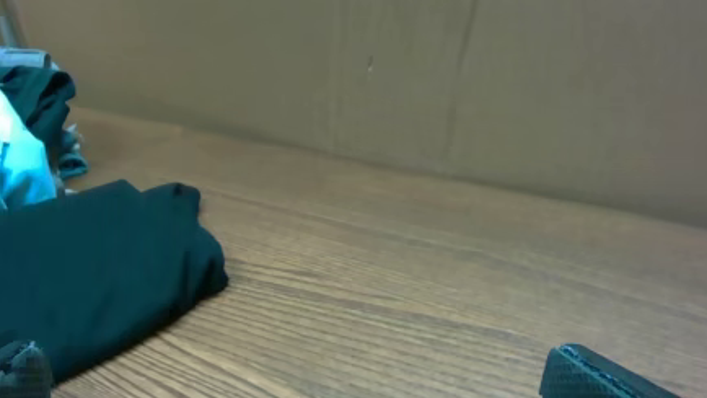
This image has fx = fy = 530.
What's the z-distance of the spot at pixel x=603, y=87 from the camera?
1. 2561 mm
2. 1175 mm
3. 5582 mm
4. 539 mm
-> 4. 539 mm
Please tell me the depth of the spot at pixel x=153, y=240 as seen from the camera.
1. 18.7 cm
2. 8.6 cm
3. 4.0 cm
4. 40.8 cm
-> 4. 40.8 cm
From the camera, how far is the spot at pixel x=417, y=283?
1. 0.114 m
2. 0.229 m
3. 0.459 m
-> 3. 0.459 m
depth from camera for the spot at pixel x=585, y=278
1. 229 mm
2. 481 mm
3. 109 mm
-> 2. 481 mm
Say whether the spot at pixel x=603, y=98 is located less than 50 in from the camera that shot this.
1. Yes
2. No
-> 1. Yes
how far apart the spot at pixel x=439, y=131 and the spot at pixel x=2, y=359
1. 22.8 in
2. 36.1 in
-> 1. 22.8 in
